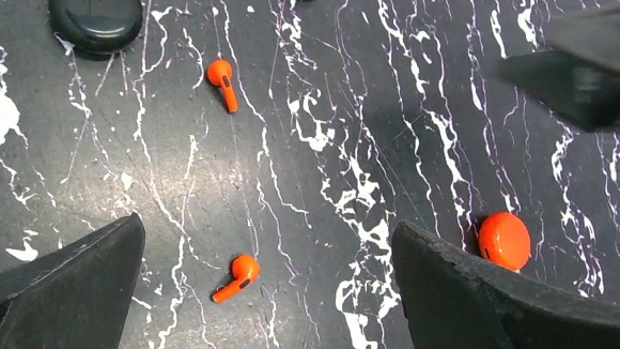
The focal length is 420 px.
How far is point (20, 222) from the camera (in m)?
0.21
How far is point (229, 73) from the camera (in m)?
0.26
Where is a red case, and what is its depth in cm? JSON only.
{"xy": [502, 240], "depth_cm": 33.8}
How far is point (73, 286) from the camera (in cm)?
9.7
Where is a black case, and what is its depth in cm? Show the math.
Position in the image: (97, 10)
Edge pixels: (48, 10), (142, 10)
Apparent span = 142 − 48 = 94 px
True span ≈ 4.9 cm
Depth = focal length × true span ÷ apparent span = 420 × 4.9 ÷ 94 = 21.9 cm
